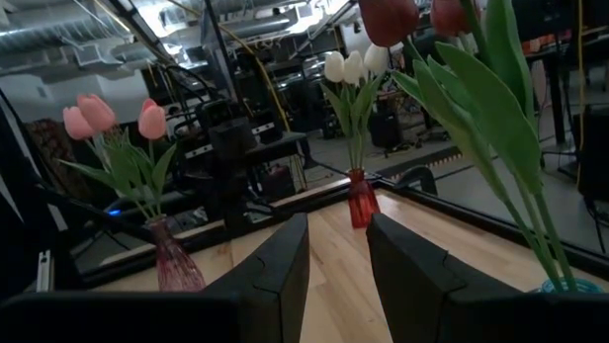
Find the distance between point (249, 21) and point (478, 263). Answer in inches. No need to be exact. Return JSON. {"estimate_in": 215}
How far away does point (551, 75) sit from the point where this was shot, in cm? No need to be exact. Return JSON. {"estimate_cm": 267}
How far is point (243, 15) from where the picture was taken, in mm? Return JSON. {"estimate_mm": 5061}
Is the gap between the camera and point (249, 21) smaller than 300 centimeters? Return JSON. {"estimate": false}
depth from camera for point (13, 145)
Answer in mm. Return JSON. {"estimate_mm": 607}
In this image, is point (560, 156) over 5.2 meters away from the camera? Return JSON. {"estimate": false}
